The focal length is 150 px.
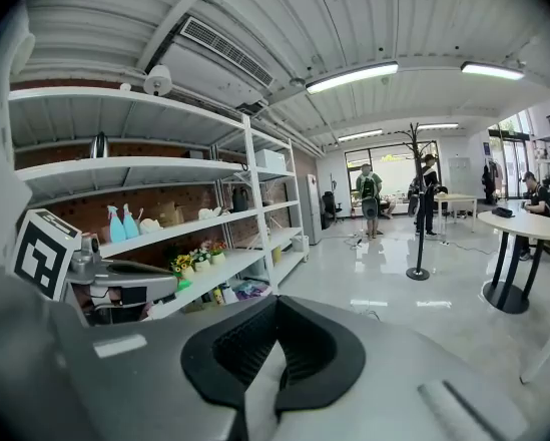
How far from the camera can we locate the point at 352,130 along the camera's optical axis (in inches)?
153.68

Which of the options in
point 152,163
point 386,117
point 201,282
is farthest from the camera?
point 386,117

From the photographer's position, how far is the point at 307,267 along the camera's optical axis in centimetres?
223.9

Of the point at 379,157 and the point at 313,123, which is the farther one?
the point at 379,157

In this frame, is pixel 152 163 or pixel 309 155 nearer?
pixel 152 163

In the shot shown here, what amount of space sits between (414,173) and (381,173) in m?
1.154

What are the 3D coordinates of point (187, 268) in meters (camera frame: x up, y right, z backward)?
(-0.372, -0.694, -1.079)

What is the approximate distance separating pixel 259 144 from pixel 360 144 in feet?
14.896

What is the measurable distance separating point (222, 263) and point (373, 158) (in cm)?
571.6

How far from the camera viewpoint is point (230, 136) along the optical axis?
1.505m

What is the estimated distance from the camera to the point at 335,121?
3.391 m

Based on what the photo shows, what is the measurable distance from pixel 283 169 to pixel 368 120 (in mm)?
2931

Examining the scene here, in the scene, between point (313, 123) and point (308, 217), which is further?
point (313, 123)

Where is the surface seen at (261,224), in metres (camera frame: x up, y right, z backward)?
(-0.034, -0.129, -1.489)

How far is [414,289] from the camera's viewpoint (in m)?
1.136

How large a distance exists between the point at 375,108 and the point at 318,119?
138.4 cm

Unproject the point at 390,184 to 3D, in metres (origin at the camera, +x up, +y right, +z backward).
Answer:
(1.269, 3.973, -4.403)

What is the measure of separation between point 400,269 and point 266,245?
175.5 cm

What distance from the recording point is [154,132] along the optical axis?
1.033 meters

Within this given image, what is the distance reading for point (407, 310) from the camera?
931mm

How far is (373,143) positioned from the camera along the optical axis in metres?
4.416

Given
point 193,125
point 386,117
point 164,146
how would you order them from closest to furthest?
point 193,125, point 164,146, point 386,117

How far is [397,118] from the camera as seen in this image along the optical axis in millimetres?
2576
